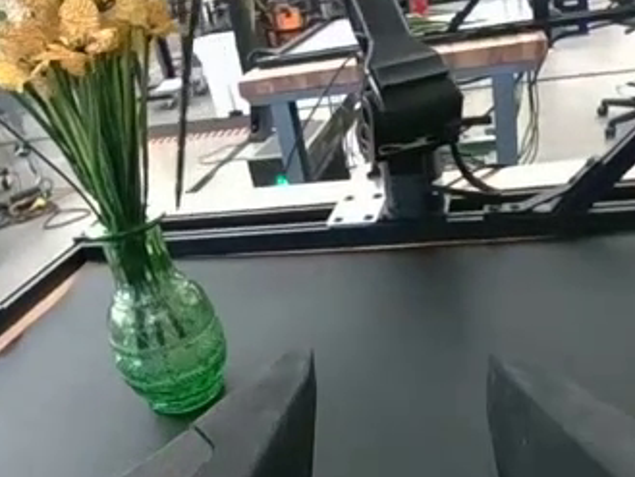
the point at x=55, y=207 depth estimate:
3.918 meters
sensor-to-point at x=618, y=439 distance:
0.069 meters
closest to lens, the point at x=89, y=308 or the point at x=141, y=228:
the point at x=141, y=228
